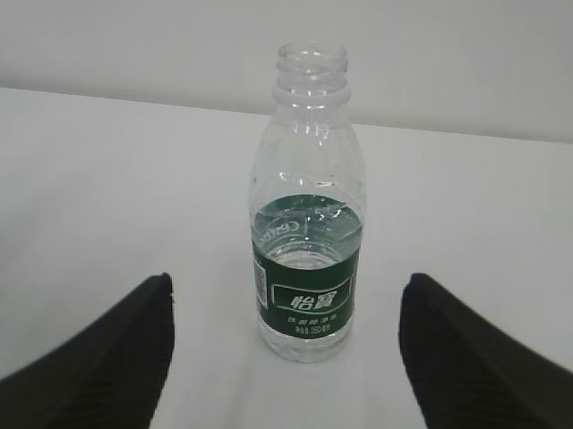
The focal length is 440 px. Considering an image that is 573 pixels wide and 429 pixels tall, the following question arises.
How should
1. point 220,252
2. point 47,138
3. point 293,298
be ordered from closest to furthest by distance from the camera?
point 293,298
point 220,252
point 47,138

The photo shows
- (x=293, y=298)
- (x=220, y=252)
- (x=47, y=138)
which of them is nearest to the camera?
(x=293, y=298)

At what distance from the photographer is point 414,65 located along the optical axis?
46.3 centimetres

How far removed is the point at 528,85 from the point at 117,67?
45.9 centimetres

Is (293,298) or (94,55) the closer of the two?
(293,298)

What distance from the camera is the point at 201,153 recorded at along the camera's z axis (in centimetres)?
43.4

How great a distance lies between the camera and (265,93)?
0.514 metres

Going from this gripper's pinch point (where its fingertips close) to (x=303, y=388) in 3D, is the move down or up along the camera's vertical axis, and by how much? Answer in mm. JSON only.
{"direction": "down", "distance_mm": 77}

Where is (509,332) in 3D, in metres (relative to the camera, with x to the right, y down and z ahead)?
(0.134, 0.082, 0.269)

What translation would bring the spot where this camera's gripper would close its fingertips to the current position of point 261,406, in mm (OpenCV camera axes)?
(-13, 83, 109)

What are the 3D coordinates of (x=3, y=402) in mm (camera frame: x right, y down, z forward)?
(-42, 30, 65)

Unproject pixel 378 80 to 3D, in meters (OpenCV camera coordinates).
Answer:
(0.098, -0.128, 0.480)

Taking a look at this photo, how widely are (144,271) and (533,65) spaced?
412mm

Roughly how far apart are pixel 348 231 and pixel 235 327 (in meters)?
0.115

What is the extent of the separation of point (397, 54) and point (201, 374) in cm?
36.5

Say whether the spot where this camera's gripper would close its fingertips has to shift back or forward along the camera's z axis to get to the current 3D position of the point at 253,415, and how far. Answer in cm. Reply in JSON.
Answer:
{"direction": "forward", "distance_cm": 10.5}

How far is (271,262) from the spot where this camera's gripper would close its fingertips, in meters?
0.078

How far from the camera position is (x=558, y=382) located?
0.225ft

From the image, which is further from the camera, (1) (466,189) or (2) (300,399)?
(1) (466,189)

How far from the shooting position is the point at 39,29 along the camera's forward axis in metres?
0.519

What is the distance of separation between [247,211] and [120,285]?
113 millimetres

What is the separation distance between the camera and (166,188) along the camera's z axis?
1.266ft

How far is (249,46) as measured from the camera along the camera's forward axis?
1.583ft

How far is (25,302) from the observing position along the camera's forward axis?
282 mm

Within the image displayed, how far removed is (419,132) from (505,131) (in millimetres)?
100

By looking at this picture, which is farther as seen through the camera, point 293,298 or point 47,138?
point 47,138

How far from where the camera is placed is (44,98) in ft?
1.722
